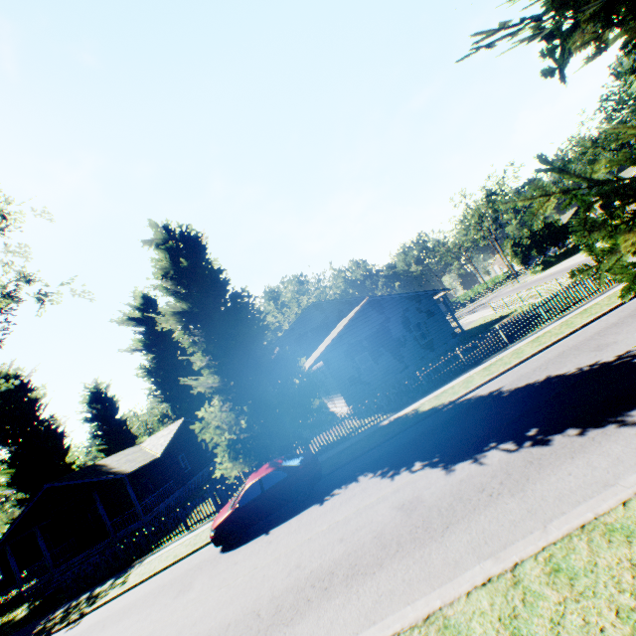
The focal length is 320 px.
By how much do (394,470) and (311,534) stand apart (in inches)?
125

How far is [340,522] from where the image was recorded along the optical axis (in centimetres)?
907

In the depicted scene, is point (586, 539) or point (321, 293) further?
point (321, 293)

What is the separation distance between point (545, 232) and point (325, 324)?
39.9 metres

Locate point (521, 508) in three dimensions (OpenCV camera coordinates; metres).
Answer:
(3.75, 3.52, 5.88)

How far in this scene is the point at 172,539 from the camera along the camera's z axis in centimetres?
1706

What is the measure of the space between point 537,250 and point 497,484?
53.2 metres

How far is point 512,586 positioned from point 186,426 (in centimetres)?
3507

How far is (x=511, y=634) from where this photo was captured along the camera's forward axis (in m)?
3.88

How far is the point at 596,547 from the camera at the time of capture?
4320 millimetres

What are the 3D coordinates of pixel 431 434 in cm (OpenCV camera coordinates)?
(411, 422, 1150)

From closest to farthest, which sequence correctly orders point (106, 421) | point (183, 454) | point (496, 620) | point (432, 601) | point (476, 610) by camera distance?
1. point (496, 620)
2. point (476, 610)
3. point (432, 601)
4. point (183, 454)
5. point (106, 421)

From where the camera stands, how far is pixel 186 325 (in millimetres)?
17719

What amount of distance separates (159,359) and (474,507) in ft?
132

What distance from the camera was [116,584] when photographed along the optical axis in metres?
14.8

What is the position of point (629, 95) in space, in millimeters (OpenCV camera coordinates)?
(28120, -20047, 28703)

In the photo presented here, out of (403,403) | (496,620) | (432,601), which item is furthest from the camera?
(403,403)

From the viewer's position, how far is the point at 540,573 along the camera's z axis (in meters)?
4.39

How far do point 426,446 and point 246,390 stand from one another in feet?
31.7

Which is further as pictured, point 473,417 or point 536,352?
point 536,352

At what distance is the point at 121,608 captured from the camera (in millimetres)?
11984

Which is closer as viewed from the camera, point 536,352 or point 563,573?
point 563,573

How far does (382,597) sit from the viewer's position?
568cm
